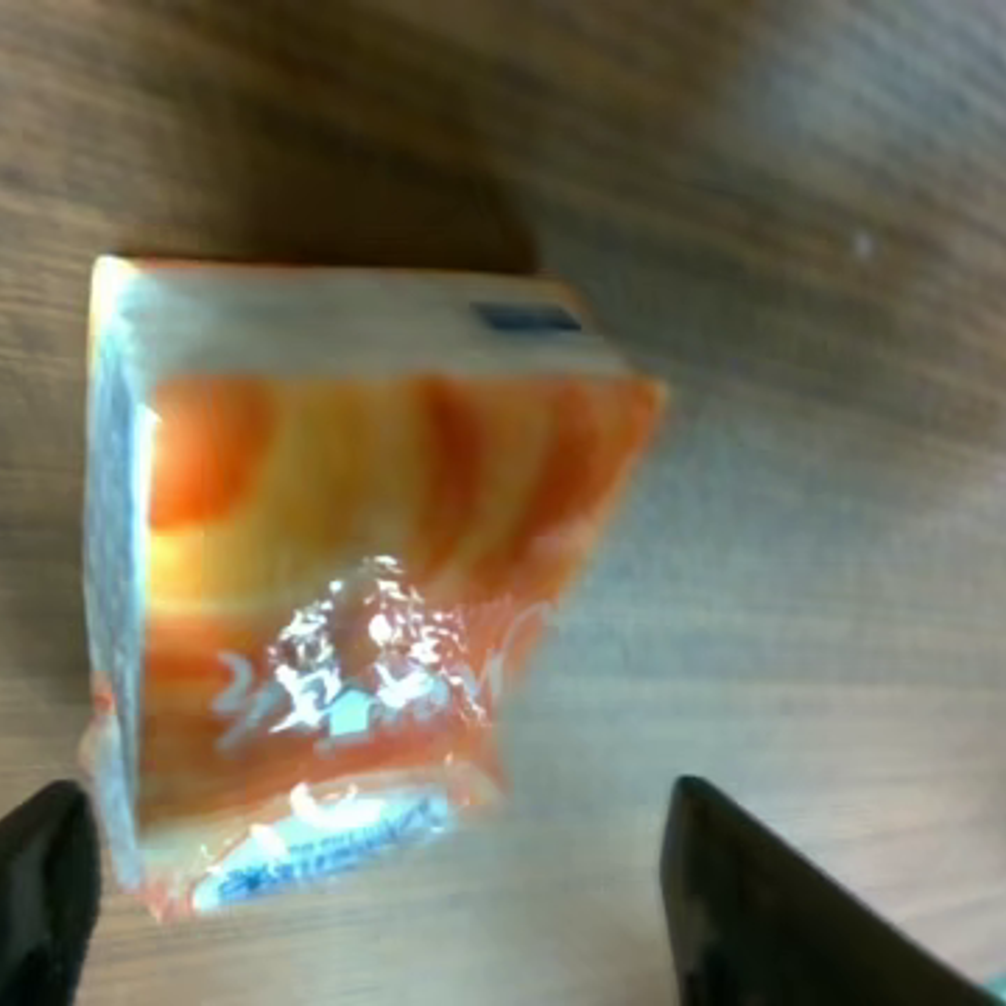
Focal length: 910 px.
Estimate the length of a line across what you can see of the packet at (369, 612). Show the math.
Real size ≈ 6.8 cm
Edges: (362, 862), (379, 272)
Size in pixels = √((379 − 362)² + (862 − 272)²) = 590 px
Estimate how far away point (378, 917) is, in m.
0.206
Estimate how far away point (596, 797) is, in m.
0.205
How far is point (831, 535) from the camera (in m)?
0.166
